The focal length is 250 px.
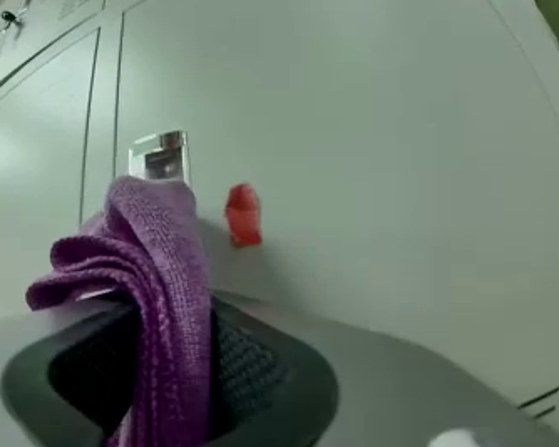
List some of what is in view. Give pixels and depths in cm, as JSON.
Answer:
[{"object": "cloth", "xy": [148, 328], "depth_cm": 8.4}, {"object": "handle", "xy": [163, 154], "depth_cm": 13.6}]

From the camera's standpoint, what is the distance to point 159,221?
8.9cm

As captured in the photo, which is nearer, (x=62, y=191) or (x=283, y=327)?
(x=283, y=327)

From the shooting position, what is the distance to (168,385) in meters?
0.08

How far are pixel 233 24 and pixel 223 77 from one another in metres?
0.04

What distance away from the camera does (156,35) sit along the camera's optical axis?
0.467ft

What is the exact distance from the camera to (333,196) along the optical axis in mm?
125

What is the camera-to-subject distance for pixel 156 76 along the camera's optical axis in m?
0.14

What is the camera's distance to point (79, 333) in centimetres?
5.6

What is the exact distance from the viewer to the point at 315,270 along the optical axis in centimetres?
12.4

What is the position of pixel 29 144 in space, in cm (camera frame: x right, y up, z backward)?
(-23.7, 6.8, -15.5)

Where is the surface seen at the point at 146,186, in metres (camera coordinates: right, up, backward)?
(-0.052, 0.014, -0.091)

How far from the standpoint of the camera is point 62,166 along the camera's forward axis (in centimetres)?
14.7

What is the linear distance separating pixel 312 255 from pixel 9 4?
81.9cm

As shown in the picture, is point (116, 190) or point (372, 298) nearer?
point (116, 190)

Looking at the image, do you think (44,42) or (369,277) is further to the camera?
(44,42)

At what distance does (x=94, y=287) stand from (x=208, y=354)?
0.05 meters

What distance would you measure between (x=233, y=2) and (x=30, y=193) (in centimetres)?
23.8
